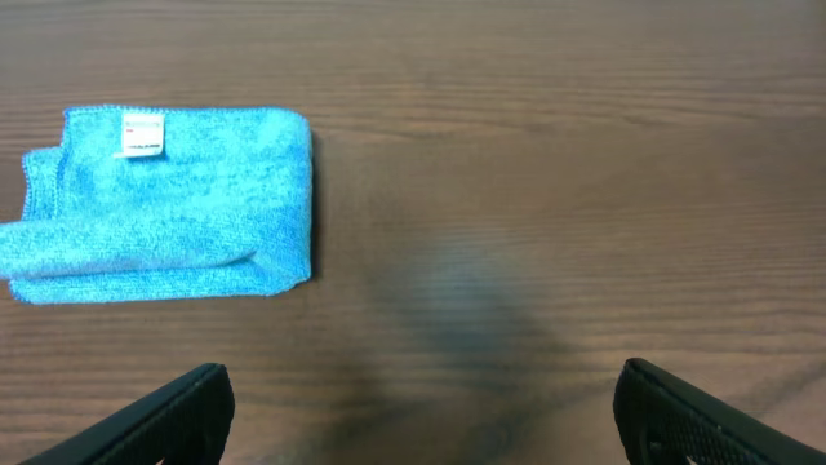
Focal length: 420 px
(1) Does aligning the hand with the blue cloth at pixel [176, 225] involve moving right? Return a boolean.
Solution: False
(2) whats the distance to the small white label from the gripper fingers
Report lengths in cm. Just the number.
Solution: 23.6
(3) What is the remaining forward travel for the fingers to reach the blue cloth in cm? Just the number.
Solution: 12.0
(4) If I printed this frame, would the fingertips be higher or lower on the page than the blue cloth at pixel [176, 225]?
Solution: Lower
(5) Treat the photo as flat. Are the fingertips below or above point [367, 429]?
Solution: Above
